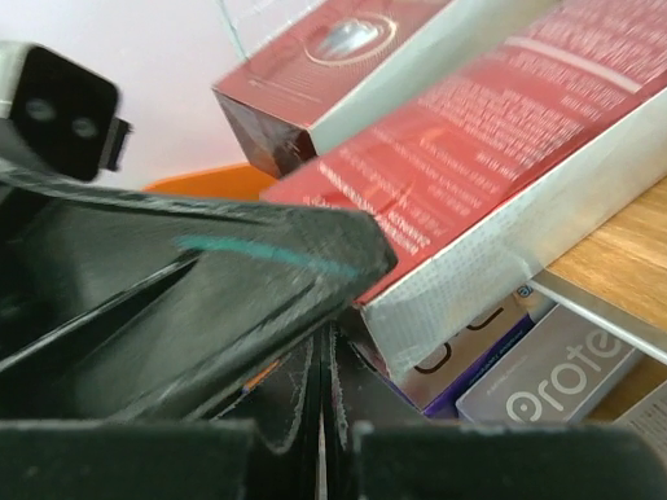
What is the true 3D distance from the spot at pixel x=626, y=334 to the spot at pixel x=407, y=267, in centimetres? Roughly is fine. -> 7 centimetres
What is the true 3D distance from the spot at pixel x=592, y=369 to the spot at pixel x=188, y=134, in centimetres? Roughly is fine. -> 51 centimetres
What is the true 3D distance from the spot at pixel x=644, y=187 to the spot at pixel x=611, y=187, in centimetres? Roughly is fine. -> 2 centimetres
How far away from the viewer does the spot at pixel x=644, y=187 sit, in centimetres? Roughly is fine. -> 16 centimetres
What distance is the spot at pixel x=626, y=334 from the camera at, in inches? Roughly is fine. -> 6 inches
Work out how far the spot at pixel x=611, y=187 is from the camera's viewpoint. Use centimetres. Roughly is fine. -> 15 centimetres
